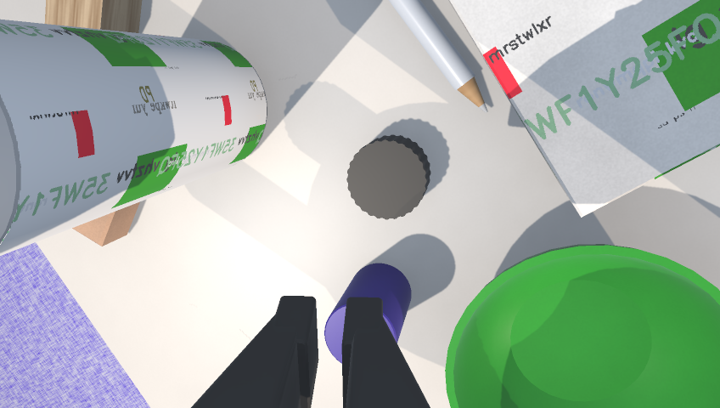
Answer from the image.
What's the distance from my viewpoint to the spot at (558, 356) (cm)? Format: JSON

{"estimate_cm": 22.0}

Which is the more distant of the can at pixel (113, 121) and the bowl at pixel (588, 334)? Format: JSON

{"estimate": "bowl"}

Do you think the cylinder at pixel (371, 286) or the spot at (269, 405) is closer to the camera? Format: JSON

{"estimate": "spot at (269, 405)"}

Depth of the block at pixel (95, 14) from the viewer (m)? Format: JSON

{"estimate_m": 0.207}

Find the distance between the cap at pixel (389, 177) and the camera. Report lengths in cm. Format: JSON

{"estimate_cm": 20.4}

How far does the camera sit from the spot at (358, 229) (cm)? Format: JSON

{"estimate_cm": 23.0}

